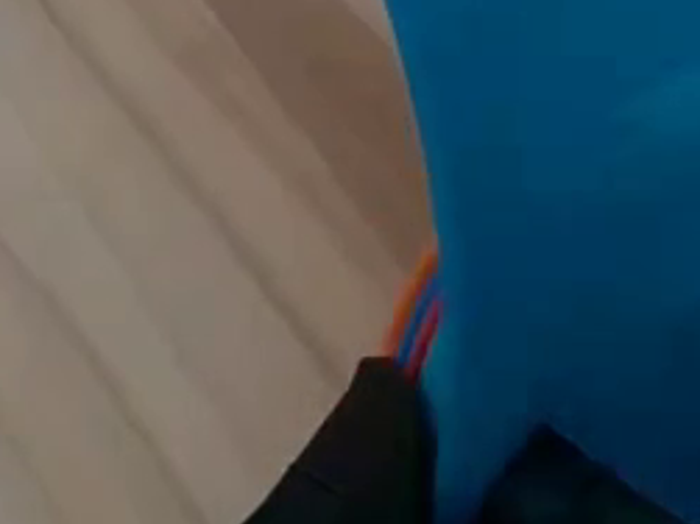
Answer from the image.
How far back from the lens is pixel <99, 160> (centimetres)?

17.6 centimetres

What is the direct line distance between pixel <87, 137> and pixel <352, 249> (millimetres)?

58 millimetres

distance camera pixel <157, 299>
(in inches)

6.8 inches

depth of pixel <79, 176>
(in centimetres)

17.7 centimetres

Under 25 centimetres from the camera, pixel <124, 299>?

Yes

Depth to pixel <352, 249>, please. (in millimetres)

165 millimetres

